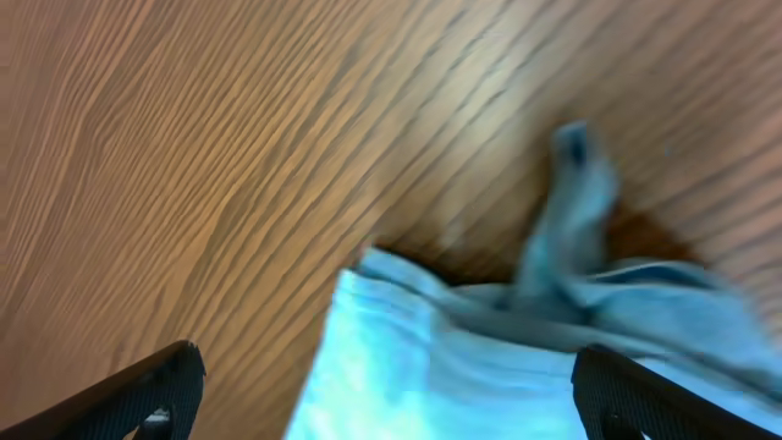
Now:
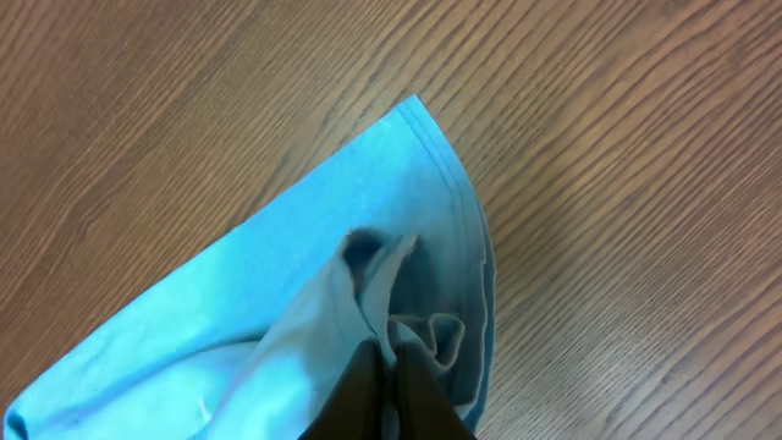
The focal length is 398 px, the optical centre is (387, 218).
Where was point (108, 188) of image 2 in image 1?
[117, 96]
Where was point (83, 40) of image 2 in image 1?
out of view
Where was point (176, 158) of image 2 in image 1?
[195, 50]
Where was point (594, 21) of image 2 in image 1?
out of view
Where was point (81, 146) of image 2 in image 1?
[79, 31]
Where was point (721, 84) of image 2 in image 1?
out of view
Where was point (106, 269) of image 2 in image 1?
[129, 205]
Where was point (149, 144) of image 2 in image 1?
[159, 29]
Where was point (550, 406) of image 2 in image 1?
out of view
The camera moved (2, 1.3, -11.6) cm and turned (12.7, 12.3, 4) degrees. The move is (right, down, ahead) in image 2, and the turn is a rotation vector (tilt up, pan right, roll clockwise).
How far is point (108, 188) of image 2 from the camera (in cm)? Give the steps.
Same point in image 1: (117, 96)
Lens distortion: small
Corrected for the turn = (117, 96) rotated by (-12.7, -12.3, -4) degrees = (-22, 199)
Shift in x = -22 - 108 = -130 px
Pixels from centre = -22 - 387 = -409 px
Depth = (focal length × move right - pixels from centre × move ahead) / shift = (398 × 2 - (-409) × (-11.6)) / (-130) = (796 - 4744.4) / (-130) = -3948.4 / (-130) = 30.4 cm
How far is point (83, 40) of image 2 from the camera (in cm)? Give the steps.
Same point in image 1: out of view, so can't triangulate
Depth by eye ≈ 30.2 cm
